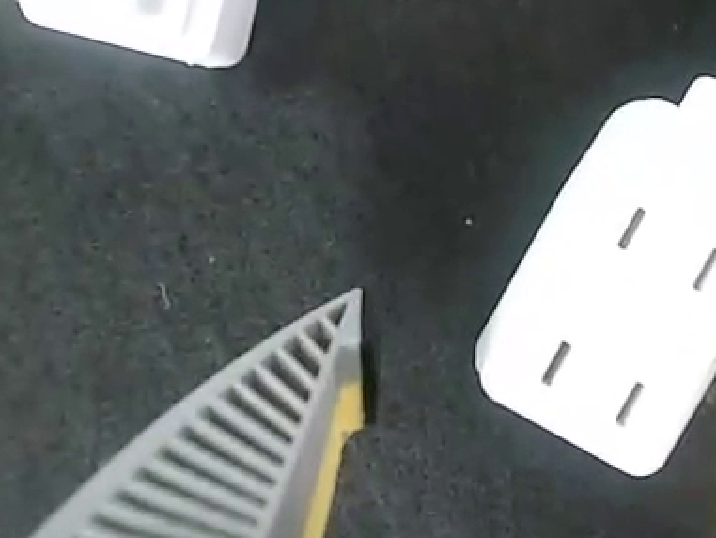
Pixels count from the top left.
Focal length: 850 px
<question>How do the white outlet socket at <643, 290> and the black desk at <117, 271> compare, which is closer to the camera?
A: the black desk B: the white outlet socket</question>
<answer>B</answer>
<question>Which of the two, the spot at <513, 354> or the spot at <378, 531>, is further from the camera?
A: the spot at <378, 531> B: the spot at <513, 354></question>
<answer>A</answer>
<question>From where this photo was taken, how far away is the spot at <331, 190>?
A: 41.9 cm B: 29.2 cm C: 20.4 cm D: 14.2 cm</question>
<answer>D</answer>
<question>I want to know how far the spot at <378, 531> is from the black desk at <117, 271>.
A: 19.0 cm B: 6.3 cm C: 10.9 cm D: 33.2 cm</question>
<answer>B</answer>
